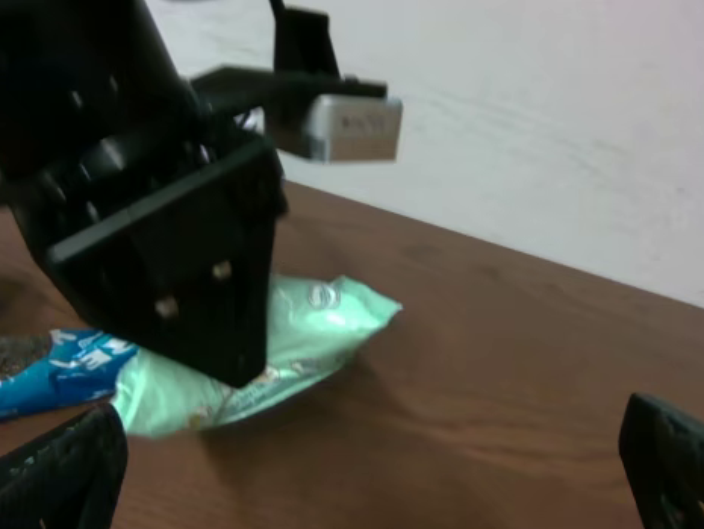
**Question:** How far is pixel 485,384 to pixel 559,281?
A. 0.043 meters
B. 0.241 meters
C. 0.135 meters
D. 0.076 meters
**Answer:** B

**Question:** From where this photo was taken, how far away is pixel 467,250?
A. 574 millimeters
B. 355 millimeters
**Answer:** A

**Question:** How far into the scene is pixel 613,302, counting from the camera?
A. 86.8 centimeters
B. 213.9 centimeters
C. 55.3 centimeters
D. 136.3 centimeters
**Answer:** C

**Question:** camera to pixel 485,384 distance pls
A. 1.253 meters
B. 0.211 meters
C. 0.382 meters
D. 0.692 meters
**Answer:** C

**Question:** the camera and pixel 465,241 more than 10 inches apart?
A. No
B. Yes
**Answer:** B

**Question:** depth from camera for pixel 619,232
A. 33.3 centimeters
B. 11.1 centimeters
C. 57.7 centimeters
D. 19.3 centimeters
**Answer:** C

